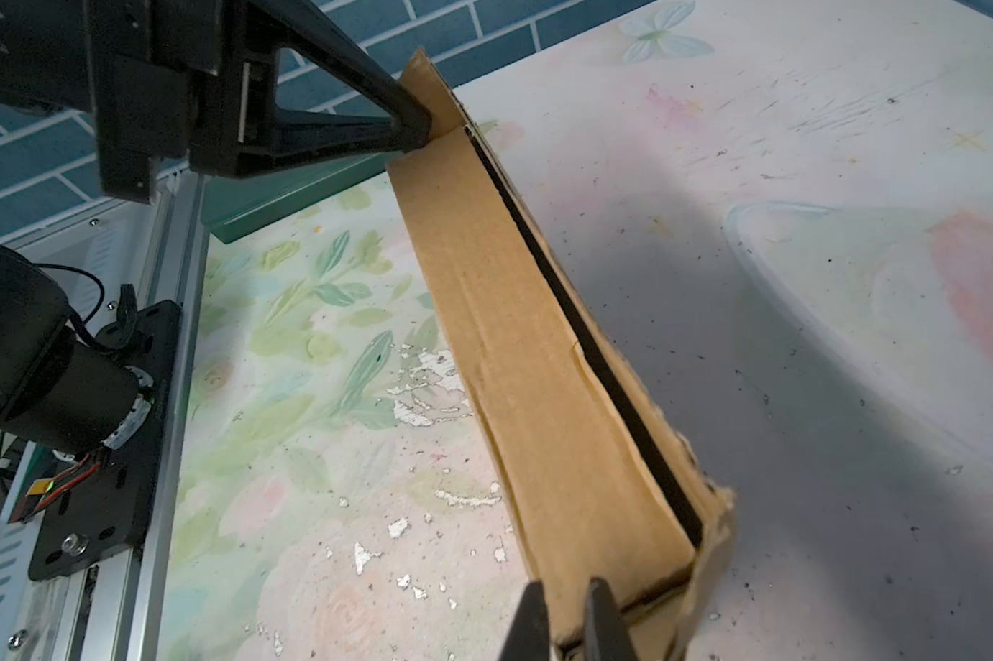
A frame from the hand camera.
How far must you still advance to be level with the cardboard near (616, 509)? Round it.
2 centimeters.
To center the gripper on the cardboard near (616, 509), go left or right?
Right.
